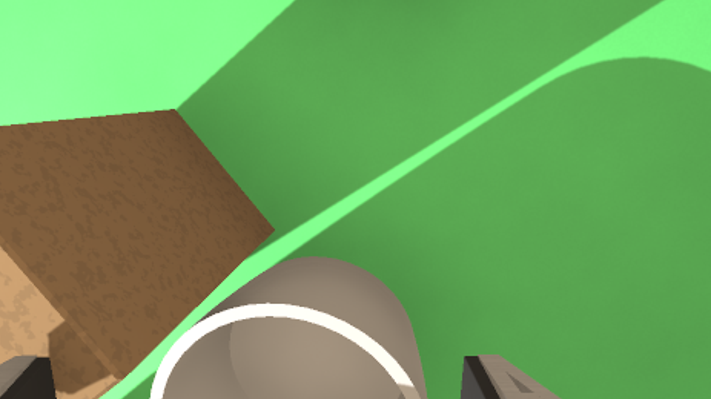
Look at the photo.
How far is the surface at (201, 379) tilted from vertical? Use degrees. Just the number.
5
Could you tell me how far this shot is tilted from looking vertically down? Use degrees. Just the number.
13
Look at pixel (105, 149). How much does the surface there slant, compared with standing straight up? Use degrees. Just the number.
0
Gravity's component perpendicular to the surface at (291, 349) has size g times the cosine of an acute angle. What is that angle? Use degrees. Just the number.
0
